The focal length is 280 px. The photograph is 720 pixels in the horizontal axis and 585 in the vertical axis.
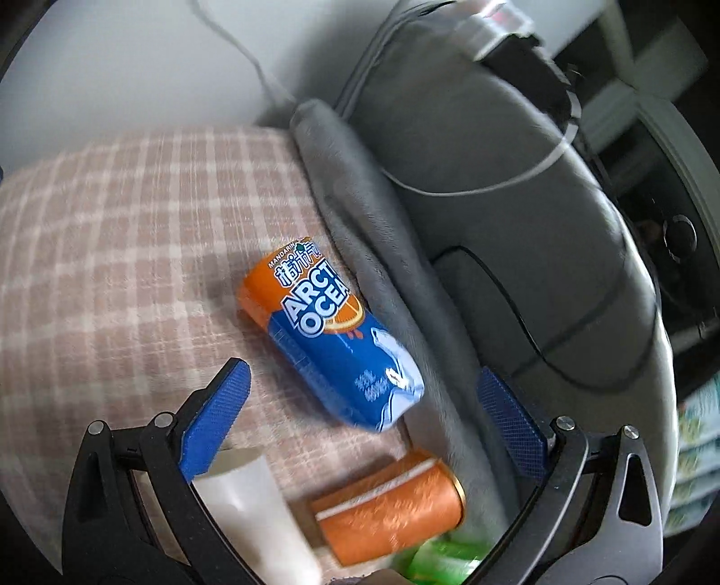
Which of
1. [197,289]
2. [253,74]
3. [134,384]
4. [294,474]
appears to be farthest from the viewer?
[253,74]

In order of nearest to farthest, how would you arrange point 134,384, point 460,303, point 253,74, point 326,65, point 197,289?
point 134,384
point 197,289
point 460,303
point 253,74
point 326,65

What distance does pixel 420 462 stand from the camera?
0.150 metres

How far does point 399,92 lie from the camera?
0.765ft

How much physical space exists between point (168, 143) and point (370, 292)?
0.863 feet

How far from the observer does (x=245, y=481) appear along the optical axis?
92 mm

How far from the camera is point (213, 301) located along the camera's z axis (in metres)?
0.181

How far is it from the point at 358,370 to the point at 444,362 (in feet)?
0.275

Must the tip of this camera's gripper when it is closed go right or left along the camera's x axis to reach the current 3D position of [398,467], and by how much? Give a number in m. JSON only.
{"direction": "right", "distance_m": 0.023}

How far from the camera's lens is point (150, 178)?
18.9 cm

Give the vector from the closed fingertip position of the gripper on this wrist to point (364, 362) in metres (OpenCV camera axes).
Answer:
(0.001, 0.006, 0.018)

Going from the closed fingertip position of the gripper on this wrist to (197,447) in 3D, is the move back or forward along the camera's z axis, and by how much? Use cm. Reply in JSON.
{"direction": "back", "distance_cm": 6.8}

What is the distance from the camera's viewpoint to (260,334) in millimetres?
188

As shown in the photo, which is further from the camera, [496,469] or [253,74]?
[253,74]

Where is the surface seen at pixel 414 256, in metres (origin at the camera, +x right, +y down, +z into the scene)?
(0.043, -0.023, 0.222)

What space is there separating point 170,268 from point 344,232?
15.0cm

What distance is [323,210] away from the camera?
0.837 feet

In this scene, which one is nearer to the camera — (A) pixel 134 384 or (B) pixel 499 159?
(A) pixel 134 384

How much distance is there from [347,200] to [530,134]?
162 millimetres

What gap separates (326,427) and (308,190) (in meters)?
0.219

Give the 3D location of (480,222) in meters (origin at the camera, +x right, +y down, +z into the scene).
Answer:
(0.089, -0.046, 0.191)

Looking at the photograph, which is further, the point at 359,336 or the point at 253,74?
the point at 253,74

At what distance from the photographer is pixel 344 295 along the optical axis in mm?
164

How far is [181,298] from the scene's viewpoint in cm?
16.9

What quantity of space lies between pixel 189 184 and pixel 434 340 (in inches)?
9.98

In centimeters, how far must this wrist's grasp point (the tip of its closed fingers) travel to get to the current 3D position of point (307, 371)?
4.4

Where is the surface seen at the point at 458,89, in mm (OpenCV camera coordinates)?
(81, -163, 179)
